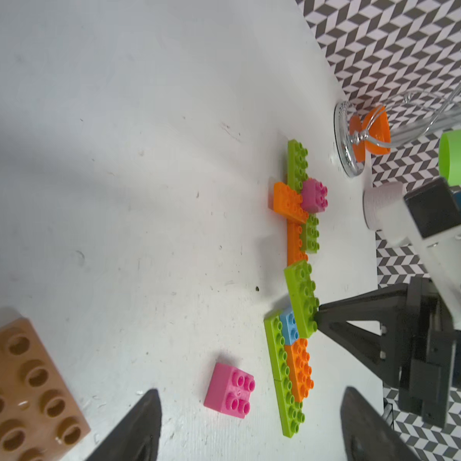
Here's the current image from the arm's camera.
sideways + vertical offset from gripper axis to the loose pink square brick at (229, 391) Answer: left 5 mm, then down 104 mm
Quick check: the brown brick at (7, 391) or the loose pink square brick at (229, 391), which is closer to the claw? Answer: brown brick
